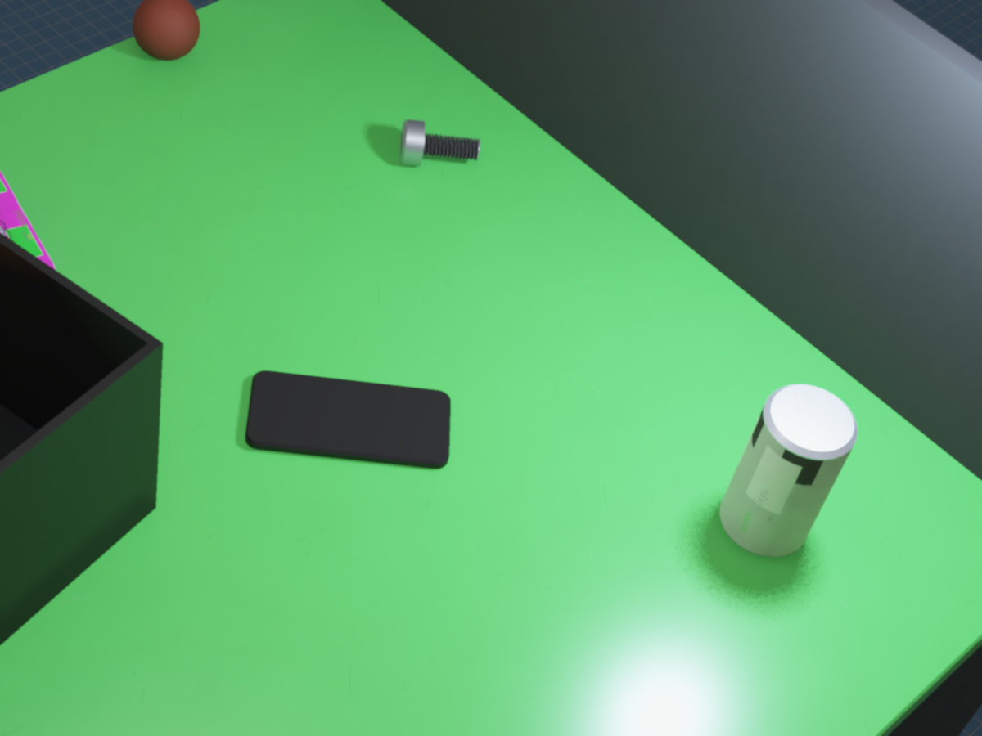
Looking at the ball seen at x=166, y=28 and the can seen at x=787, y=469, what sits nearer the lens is the can.
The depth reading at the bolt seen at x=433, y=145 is one hundred forty-six centimetres.
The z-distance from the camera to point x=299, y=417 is one hundred twenty-seven centimetres.
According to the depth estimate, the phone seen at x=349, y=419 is one hundred twenty-seven centimetres from the camera.
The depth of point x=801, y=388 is one hundred twenty-one centimetres.
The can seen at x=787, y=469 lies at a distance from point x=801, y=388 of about six centimetres.
